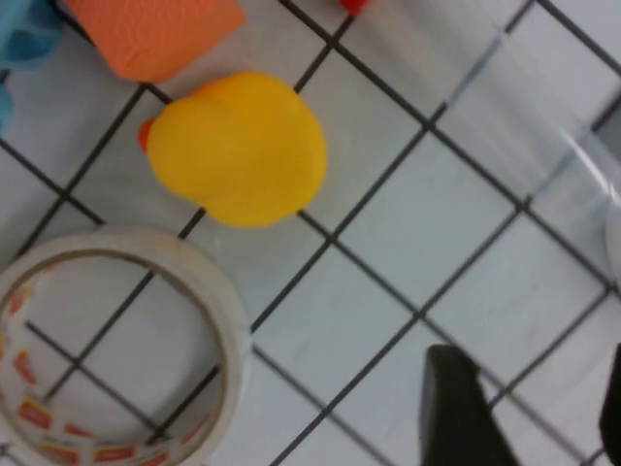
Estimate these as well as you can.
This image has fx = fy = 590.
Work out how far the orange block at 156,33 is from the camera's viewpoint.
0.155 m
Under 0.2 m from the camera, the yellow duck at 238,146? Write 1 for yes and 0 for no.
1
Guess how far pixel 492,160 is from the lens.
0.185 m
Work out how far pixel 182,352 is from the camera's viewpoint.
0.208 m
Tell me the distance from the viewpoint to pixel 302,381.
0.206 m
